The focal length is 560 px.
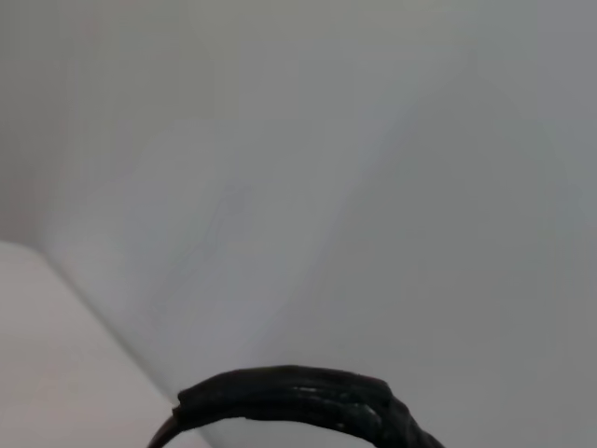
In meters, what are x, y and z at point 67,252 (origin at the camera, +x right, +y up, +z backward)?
(-0.317, -0.036, -0.759)

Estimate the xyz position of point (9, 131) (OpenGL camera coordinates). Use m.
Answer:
(-0.467, 0.149, -0.902)

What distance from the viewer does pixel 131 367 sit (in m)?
0.622

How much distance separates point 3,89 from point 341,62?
660 mm

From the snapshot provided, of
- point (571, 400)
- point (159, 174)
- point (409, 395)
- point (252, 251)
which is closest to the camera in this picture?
point (571, 400)

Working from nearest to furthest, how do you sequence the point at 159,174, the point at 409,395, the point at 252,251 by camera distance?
the point at 409,395, the point at 252,251, the point at 159,174

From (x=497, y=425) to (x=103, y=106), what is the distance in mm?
619

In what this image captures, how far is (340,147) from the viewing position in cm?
53.5

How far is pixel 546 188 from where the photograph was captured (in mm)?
421

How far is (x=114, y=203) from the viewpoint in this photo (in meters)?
0.719

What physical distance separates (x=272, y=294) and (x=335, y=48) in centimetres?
25.0

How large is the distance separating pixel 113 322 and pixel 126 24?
0.393 meters

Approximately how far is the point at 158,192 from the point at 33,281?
0.195 metres

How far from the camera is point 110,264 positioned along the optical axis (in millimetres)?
704

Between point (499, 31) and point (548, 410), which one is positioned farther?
point (499, 31)

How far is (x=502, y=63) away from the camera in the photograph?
0.457 metres

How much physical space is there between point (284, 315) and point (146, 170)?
27.7 centimetres

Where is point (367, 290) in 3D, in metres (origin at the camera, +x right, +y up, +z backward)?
(0.054, -0.057, -0.496)

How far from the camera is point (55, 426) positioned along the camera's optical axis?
0.472 meters

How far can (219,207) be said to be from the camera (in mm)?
614

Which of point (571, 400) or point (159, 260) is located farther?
point (159, 260)

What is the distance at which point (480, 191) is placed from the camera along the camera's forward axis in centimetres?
45.0

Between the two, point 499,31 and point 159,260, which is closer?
point 499,31
